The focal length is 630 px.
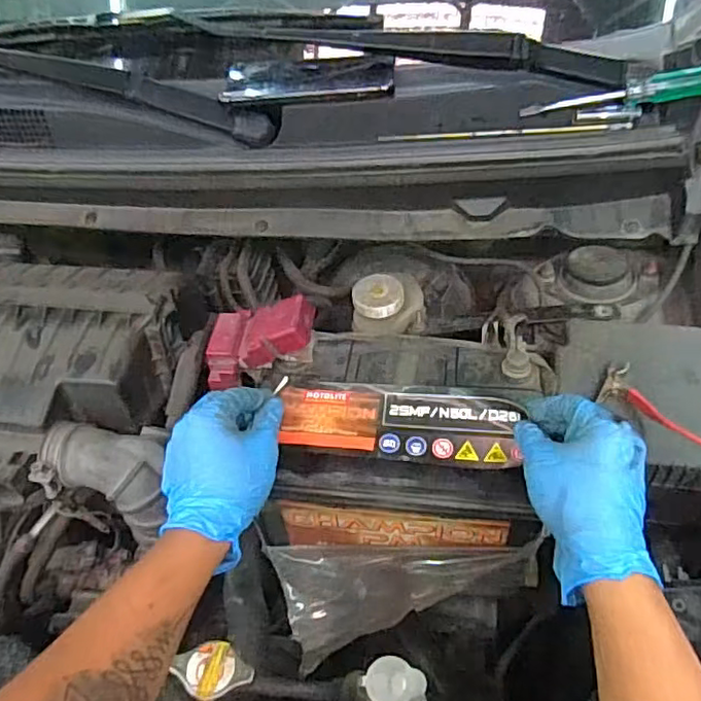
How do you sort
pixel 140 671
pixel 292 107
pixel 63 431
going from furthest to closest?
pixel 292 107
pixel 63 431
pixel 140 671

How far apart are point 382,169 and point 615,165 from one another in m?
0.22

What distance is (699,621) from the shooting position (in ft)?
1.40

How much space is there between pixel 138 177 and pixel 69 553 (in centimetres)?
41.2

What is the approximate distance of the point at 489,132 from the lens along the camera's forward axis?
2.033 ft

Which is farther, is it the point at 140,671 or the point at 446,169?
the point at 446,169

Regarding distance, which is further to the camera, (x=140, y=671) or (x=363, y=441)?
(x=363, y=441)

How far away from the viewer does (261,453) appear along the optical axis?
0.47 m

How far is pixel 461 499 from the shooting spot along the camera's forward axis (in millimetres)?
509

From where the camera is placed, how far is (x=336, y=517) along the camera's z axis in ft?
1.82

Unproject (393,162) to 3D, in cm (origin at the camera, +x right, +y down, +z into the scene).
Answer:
(4.4, -19.0, 63.6)

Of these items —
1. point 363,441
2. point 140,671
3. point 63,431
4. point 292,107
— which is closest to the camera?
point 140,671

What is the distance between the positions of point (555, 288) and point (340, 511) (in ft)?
1.13

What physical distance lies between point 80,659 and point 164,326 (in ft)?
1.06

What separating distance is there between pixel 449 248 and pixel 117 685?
0.65 meters

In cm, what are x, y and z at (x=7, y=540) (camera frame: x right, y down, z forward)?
(-35.2, 19.6, 64.3)

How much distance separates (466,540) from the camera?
547 mm

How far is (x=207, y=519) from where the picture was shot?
0.42 m

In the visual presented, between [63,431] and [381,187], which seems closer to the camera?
[63,431]

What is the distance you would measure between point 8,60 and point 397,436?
57.8 cm

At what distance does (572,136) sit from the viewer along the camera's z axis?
1.978 feet

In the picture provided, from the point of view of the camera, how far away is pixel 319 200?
2.154ft

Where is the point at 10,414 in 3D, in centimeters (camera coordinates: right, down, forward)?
(-30.5, 5.8, 56.5)
